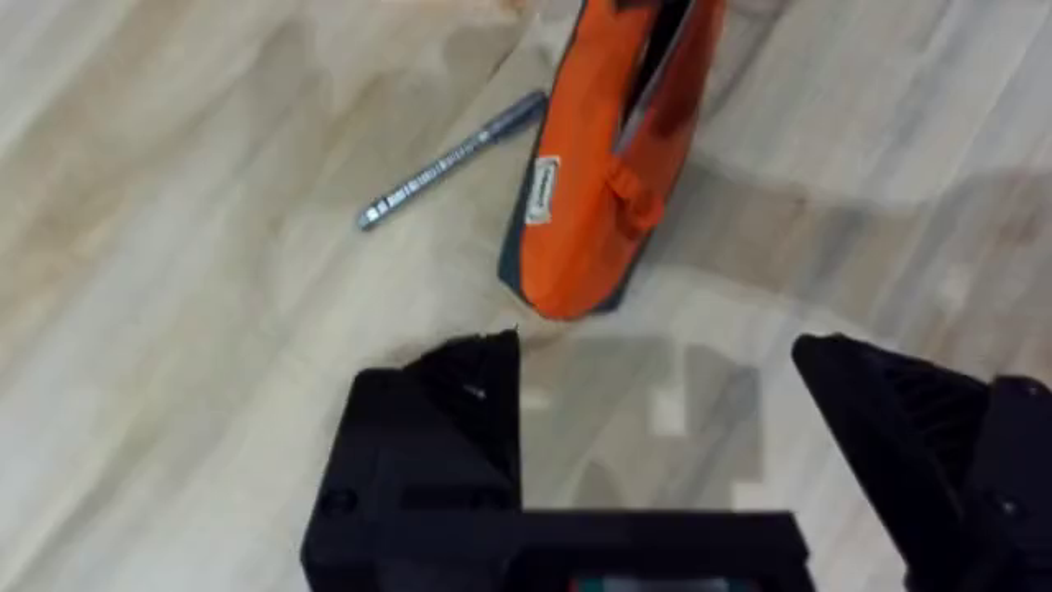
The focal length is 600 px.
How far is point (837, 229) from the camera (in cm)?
37.0
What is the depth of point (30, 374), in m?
0.354
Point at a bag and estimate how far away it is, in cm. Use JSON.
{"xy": [617, 165], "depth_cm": 27.7}
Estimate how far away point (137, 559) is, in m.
0.336
